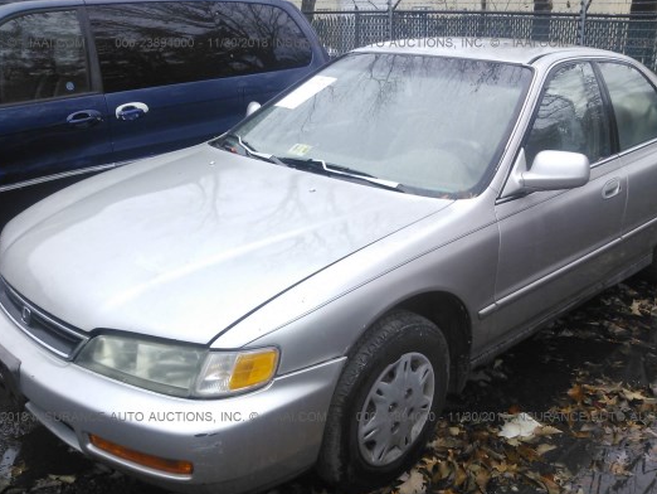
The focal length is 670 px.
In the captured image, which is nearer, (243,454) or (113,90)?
(243,454)

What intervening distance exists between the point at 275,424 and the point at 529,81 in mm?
2093

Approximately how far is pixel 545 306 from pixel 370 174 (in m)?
1.13

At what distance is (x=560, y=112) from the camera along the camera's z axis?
335cm

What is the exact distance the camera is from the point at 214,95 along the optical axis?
5.20 meters

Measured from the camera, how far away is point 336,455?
2.36 metres

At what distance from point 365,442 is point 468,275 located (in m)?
0.80

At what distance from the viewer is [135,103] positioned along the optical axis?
4.79 metres

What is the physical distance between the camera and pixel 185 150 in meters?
3.72

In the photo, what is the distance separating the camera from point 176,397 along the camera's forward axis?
206 centimetres

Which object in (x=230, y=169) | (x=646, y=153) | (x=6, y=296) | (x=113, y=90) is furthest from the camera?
(x=113, y=90)

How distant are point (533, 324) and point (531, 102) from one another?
108cm

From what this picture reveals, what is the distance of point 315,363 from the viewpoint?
218cm

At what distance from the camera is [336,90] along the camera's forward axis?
3614mm

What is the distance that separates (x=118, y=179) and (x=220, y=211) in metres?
0.80

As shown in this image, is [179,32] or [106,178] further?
[179,32]

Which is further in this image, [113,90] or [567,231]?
[113,90]

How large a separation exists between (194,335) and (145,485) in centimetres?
93

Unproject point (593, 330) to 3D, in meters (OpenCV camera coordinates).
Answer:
(1.64, 0.52, 4.08)

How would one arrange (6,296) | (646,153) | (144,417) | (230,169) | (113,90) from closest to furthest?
(144,417)
(6,296)
(230,169)
(646,153)
(113,90)

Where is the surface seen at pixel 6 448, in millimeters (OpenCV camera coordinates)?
(-1376, 860, 2872)

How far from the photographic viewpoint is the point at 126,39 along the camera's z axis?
15.8 feet

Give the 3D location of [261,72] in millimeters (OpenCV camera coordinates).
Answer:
(-550, -1427, 5512)
